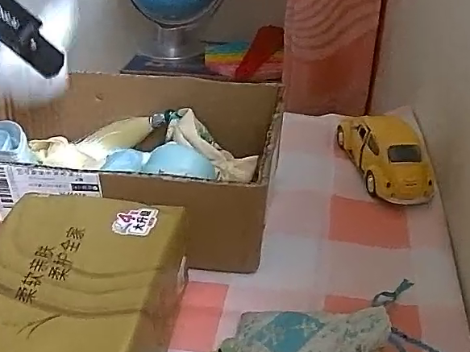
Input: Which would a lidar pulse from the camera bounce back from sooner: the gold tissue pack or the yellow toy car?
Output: the gold tissue pack
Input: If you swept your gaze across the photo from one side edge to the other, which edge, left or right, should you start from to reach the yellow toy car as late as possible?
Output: left
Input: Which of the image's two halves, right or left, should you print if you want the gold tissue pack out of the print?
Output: right
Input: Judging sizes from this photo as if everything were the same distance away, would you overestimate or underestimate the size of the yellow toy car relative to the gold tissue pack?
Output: underestimate
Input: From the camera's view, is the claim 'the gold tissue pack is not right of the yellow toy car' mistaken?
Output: no
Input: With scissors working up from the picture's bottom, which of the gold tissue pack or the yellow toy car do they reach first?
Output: the gold tissue pack
